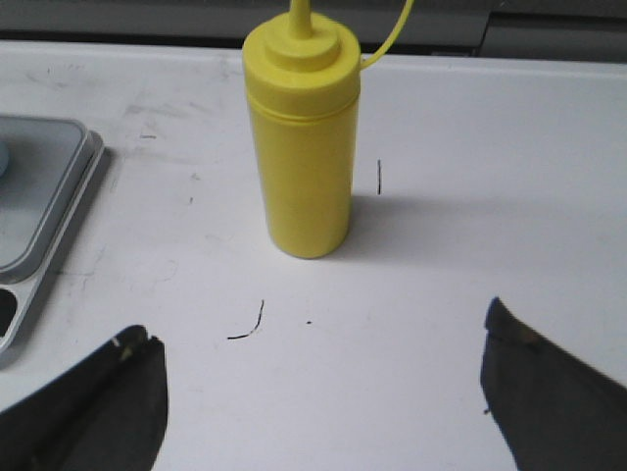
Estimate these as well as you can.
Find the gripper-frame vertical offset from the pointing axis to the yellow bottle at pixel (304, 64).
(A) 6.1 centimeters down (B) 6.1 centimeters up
(B) 6.1 centimeters up
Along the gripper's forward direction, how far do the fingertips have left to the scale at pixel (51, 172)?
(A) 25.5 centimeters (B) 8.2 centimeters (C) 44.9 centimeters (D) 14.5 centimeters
(A) 25.5 centimeters
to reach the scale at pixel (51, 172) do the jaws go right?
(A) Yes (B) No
(B) No
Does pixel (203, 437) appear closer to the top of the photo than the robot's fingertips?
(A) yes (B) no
(B) no
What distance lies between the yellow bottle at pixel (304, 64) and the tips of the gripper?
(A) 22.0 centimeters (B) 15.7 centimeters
(B) 15.7 centimeters
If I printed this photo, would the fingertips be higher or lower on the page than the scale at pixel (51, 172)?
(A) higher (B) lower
(B) lower
